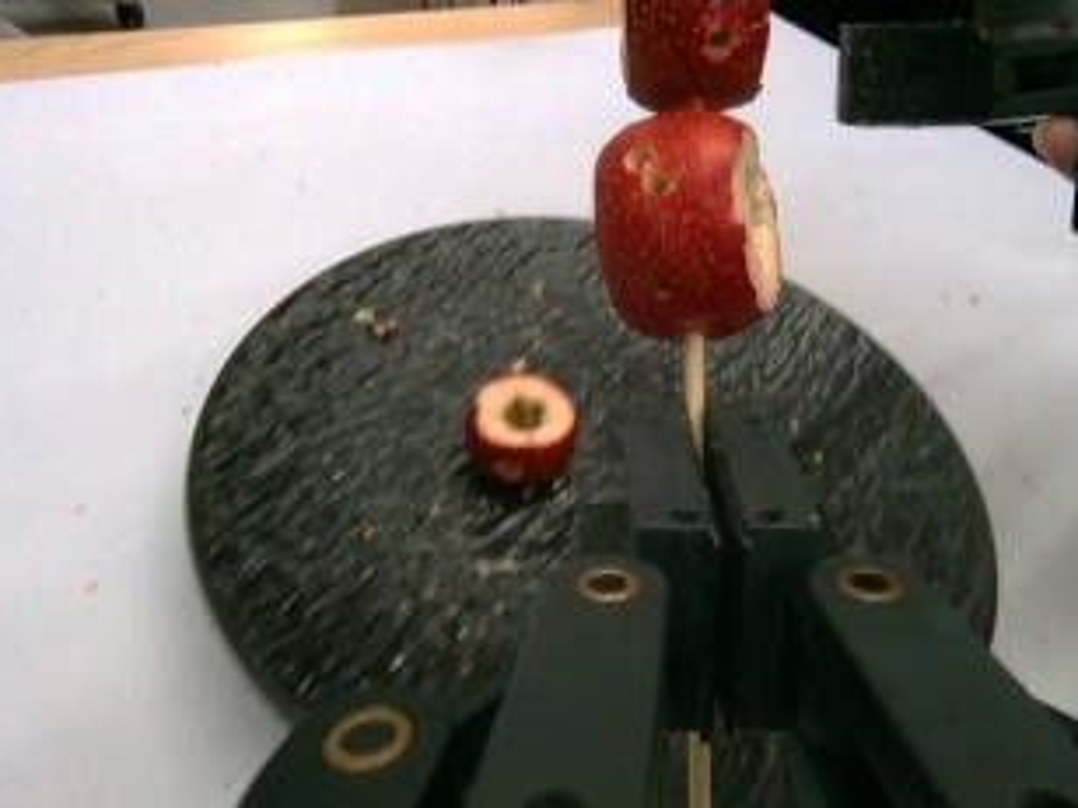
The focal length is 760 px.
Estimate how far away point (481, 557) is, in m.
0.185
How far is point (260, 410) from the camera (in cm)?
19.2
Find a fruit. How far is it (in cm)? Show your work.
Pixel: (684, 204)
Endpoints: (673, 112), (697, 331)
Size in pixels = √((697 - 673)² + (331 - 112)²) = 220 px
Physical size ≈ 2.6 cm
Distance = focal length · physical size / size in pixels = 760 · 2.6 / 220 = 9.0 cm
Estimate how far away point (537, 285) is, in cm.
25.8
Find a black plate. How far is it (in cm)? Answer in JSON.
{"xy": [372, 561], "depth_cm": 17.5}
